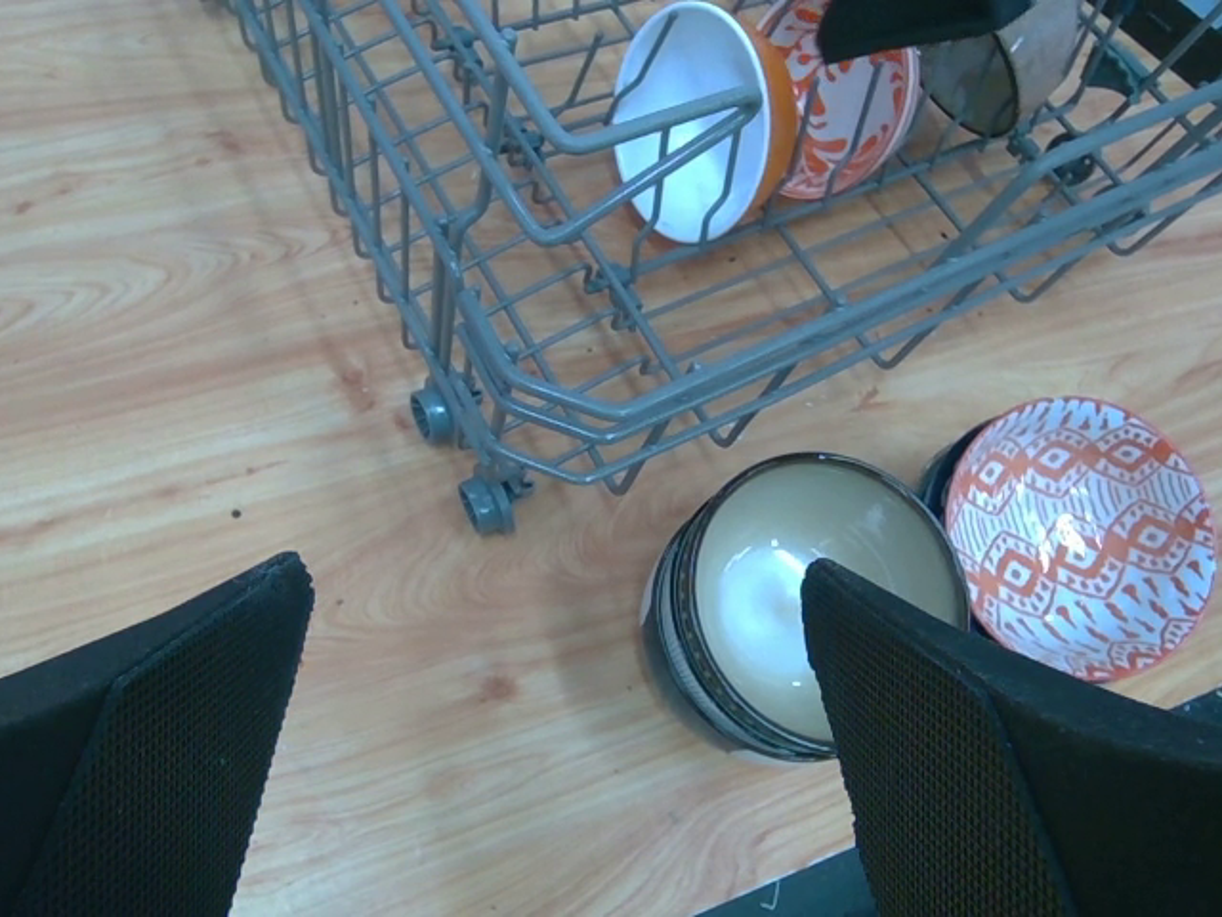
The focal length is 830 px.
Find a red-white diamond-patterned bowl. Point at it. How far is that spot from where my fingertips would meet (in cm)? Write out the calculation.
Where the fingertips would meet: at (552, 570), depth: about 14.9 cm
Red-white diamond-patterned bowl: at (1079, 507), depth: about 37.9 cm
Ahead = object depth - fingertip depth = 37.9 - 14.9 = 23.0 cm
Right of the fingertips: about 24.3 cm
Down from the fingertips: about 0.0 cm
Total distance = sqrt(ahead^2 + right^2 + down^2) = sqrt(23.0^2 + 24.3^2 + 0.0^2) = 33.5 cm
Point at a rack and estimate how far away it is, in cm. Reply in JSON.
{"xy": [611, 342], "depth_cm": 45.5}
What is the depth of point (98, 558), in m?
0.371
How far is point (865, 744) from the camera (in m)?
0.119
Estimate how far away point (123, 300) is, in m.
0.427
